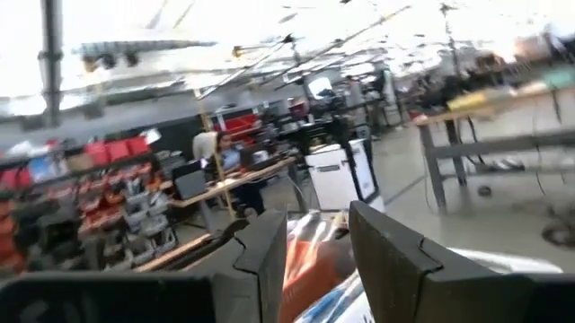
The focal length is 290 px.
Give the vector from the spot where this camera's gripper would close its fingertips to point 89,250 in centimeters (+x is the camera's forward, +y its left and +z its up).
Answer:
(39.2, 35.9, -13.6)

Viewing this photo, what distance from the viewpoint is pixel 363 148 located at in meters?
2.758

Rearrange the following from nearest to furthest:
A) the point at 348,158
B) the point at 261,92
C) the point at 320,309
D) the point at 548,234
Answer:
the point at 320,309
the point at 548,234
the point at 348,158
the point at 261,92

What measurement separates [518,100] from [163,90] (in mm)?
4686

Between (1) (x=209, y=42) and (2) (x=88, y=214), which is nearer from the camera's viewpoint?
(2) (x=88, y=214)

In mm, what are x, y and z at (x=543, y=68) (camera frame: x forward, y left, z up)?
(2454, -2177, 806)

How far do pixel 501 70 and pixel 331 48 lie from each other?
251.5 centimetres

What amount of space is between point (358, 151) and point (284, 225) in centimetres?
268.2

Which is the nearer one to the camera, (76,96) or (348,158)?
(348,158)

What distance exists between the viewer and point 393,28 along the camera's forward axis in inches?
159.43

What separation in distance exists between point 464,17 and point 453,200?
2.111 meters

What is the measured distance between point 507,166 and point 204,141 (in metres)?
3.290

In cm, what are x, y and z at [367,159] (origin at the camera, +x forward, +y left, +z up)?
(280.6, -76.6, 3.3)

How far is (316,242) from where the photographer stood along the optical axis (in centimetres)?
51.2

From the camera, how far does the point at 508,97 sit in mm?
2151

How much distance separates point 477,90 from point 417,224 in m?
1.316

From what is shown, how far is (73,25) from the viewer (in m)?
3.011

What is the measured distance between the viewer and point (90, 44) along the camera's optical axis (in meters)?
3.455

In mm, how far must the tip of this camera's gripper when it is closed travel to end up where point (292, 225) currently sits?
502

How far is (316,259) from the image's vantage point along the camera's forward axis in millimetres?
461

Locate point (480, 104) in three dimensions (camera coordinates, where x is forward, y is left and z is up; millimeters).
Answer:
(2242, -1495, 455)

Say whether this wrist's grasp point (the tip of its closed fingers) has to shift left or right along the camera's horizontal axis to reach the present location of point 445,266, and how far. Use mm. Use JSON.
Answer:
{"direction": "right", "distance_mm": 21}

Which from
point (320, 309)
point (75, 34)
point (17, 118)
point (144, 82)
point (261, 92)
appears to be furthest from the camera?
point (261, 92)

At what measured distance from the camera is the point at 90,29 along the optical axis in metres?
3.202

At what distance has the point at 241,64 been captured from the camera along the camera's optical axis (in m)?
5.365

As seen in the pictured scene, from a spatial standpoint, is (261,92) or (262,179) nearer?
(262,179)

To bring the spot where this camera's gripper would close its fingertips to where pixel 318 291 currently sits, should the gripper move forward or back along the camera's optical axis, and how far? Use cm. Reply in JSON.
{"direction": "forward", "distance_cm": 33.9}
